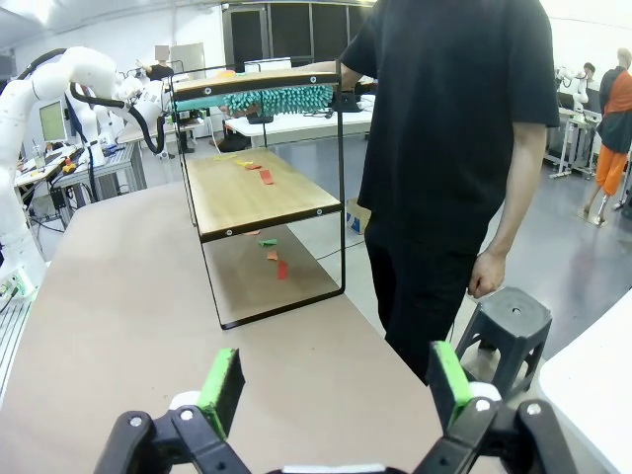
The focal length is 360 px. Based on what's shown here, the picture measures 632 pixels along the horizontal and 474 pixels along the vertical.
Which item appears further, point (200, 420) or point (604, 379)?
point (604, 379)

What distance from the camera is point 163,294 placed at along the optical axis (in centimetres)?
60.2

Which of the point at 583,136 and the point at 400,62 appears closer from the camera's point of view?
the point at 400,62

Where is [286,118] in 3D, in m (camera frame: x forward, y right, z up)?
(2.222, -0.193, 0.855)

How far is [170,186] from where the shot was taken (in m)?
1.118

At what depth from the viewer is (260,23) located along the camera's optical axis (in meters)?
5.892

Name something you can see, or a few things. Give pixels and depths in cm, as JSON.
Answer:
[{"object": "grey stool", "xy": [513, 320], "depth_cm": 105.7}]

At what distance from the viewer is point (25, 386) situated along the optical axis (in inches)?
15.42

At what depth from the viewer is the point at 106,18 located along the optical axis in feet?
13.531

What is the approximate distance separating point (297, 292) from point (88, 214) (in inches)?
31.45

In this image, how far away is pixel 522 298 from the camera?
115.3 cm

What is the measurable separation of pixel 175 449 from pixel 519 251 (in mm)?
2576

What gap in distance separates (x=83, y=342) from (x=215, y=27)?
646.6 centimetres

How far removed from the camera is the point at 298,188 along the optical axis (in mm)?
570

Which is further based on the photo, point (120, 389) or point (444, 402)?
point (120, 389)

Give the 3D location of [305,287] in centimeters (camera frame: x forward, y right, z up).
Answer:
(60.4, -1.8, -6.7)

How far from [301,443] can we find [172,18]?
6497mm

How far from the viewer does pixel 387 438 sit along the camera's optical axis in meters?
0.349
